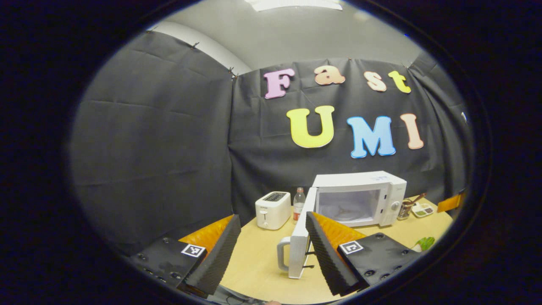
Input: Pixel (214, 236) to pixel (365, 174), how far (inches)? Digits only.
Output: 30.6
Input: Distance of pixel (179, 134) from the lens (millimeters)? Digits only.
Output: 689
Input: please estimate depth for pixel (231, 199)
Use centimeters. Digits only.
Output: 109.9
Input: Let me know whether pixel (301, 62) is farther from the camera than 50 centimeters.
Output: yes
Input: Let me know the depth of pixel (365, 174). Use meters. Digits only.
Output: 0.615
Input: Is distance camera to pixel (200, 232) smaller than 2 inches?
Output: no
